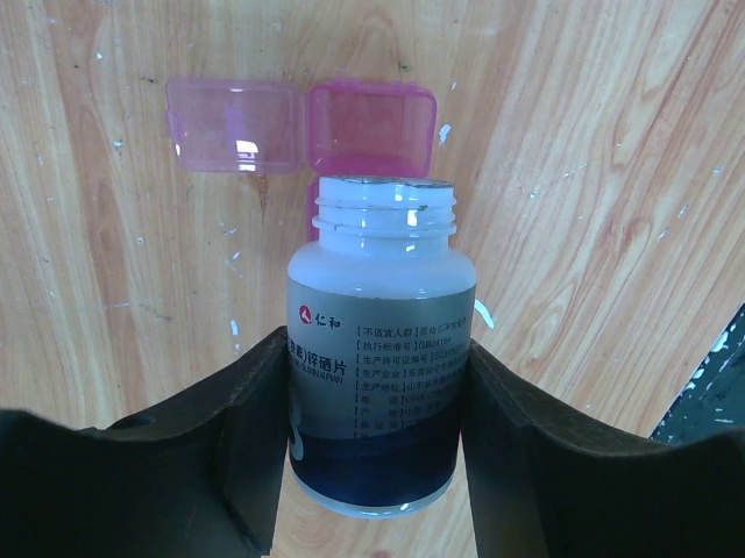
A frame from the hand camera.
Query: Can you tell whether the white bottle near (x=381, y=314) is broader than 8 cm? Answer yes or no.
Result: no
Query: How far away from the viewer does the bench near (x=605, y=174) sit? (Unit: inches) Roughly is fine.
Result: Depth: 6 in.
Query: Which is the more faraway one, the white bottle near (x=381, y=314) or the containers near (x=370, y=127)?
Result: The containers, by depth.
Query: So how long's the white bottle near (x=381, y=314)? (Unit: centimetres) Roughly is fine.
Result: It's about 8 cm long.
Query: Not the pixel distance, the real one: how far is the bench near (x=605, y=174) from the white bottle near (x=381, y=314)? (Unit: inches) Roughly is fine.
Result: It comes to 4 in.
